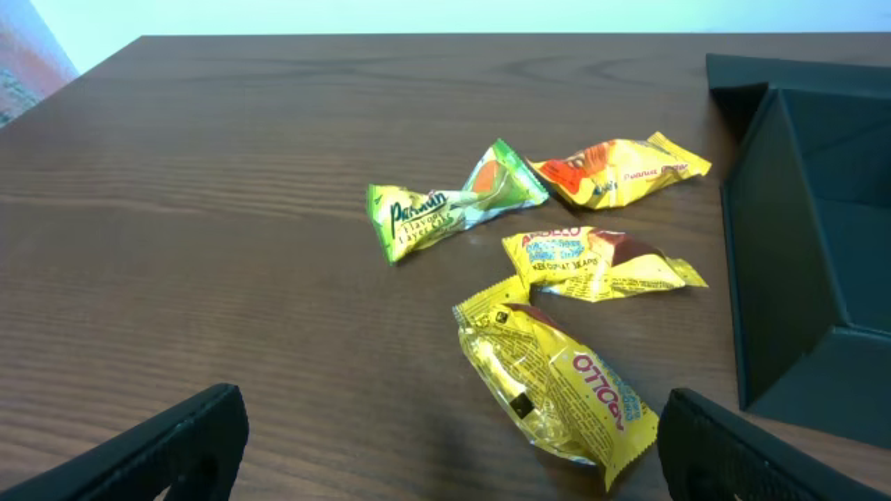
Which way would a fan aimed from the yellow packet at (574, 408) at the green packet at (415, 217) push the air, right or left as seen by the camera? Left.
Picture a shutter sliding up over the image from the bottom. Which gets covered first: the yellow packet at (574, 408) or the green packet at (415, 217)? The yellow packet.
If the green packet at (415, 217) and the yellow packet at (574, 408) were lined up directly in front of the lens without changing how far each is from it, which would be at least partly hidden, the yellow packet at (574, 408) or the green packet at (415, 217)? The green packet.
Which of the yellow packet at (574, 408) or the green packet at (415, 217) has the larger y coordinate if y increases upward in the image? The green packet.
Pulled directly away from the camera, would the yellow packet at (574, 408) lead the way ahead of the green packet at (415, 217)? No.
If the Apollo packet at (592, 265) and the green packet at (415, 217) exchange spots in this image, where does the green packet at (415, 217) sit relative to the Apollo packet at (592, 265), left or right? Right.
